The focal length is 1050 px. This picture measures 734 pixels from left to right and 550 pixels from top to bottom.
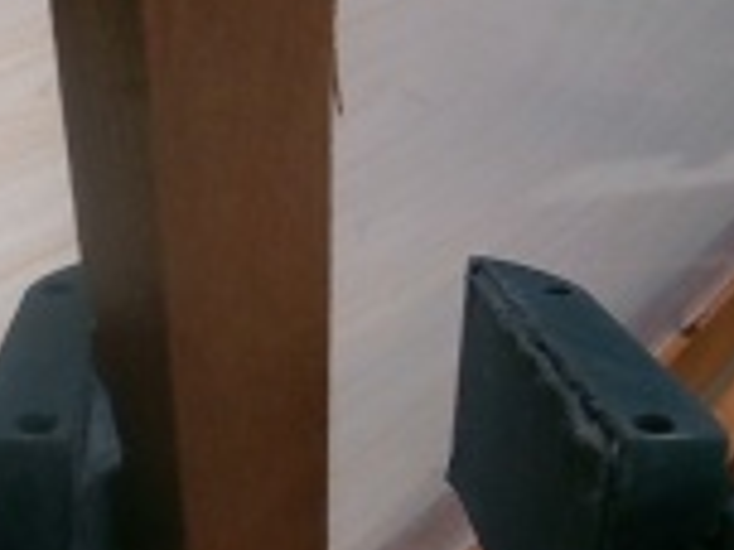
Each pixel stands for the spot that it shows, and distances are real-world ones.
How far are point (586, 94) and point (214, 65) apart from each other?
69mm

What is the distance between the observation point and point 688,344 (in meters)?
0.19

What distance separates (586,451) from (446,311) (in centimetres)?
3.1

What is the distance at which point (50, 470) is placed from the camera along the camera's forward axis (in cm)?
6.6

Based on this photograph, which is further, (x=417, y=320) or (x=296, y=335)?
(x=417, y=320)

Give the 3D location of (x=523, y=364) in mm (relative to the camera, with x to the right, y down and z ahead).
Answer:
(12, 7, 83)

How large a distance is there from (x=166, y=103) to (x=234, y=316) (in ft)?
0.05

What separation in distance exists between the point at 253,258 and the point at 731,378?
0.531 feet

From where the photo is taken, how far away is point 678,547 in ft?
0.24

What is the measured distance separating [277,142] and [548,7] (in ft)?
0.16

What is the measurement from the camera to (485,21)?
9.4 centimetres

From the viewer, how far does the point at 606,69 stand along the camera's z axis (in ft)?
0.40

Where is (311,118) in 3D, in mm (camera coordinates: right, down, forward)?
(-4, -9, 64)

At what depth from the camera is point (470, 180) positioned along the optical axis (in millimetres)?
99

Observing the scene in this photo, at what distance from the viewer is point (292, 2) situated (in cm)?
5.9

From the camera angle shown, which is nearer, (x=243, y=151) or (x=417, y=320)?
(x=243, y=151)

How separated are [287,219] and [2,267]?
18.1 centimetres

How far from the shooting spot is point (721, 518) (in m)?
0.07

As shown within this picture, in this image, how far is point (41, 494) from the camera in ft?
0.22

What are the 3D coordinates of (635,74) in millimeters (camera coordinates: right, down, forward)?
(31, -24, 132)
